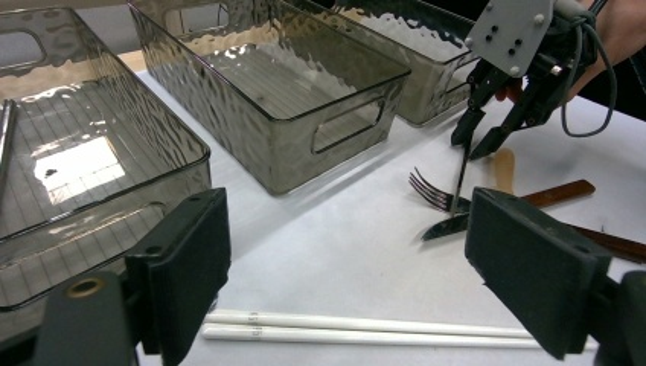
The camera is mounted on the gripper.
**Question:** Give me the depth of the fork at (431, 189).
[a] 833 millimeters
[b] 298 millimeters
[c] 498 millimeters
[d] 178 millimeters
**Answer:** b

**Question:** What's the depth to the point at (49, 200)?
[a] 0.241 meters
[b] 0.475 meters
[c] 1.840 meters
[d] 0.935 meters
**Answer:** a

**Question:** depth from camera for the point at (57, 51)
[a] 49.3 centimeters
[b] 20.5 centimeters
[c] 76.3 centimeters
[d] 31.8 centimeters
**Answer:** d

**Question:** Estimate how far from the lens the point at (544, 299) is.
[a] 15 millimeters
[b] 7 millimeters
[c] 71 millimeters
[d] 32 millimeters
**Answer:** c

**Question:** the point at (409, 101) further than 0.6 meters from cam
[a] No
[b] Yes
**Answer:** a

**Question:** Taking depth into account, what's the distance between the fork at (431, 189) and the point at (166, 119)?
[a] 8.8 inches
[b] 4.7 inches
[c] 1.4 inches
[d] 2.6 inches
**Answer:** a

